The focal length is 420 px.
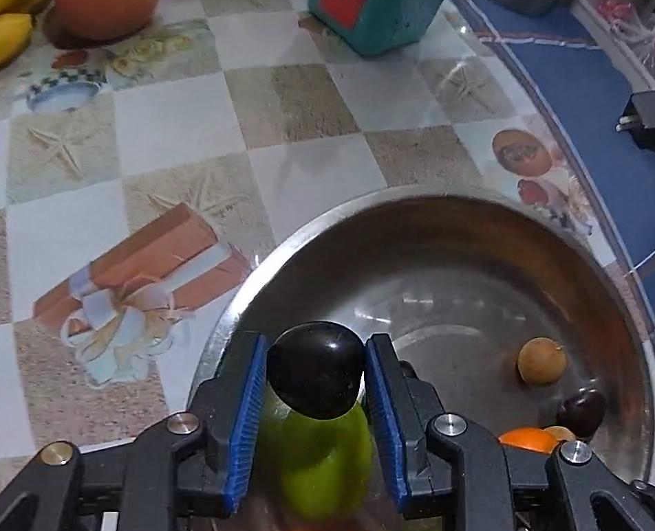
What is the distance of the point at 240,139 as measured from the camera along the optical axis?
0.21 m

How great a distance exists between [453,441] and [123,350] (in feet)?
0.48

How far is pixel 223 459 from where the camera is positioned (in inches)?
2.76

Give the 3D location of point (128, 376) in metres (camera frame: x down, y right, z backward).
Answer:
(0.049, -0.085, -0.164)

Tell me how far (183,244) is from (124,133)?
0.246 feet

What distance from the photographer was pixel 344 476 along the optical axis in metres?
0.14

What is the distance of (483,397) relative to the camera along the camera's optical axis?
196 millimetres

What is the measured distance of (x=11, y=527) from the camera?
0.04 m

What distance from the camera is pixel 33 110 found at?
192mm

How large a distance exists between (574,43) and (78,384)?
20.49 inches

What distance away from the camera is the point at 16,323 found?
0.515 ft

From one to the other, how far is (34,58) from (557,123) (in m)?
0.39

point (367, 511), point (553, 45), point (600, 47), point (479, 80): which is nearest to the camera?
point (367, 511)

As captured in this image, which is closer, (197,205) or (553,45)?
(197,205)

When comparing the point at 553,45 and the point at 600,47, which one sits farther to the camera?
the point at 600,47

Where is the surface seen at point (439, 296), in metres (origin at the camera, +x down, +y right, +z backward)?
(0.016, 0.056, -0.208)

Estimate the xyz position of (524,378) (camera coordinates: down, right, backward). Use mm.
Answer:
(59, 101, -195)

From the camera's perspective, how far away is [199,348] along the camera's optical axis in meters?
0.18

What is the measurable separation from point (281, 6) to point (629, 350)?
32.4 cm

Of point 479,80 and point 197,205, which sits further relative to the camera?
point 479,80

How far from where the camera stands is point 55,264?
0.17 m

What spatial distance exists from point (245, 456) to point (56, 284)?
0.478 ft

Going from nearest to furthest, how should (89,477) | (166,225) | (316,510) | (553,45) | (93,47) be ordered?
1. (89,477)
2. (316,510)
3. (166,225)
4. (93,47)
5. (553,45)
